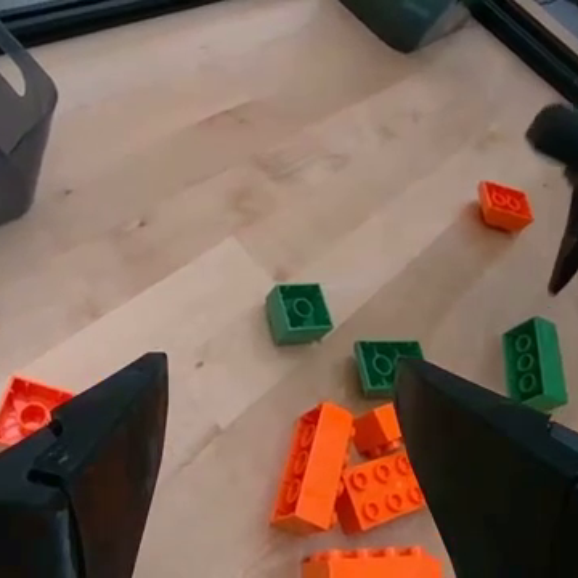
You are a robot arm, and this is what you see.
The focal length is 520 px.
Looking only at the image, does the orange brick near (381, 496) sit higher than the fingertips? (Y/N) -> N.
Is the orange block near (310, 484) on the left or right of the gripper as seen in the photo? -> right
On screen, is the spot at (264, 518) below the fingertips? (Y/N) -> Y.
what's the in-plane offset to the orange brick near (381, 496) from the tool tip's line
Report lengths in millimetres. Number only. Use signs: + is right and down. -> 72, 147
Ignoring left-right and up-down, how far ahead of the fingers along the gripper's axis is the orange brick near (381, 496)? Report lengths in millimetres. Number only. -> 134
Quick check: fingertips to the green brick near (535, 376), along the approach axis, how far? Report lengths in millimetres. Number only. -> 222
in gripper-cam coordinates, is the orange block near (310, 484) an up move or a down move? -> down
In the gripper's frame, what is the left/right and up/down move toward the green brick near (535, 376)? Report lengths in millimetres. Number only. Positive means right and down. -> 201, 121
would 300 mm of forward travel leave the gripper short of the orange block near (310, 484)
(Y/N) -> N.
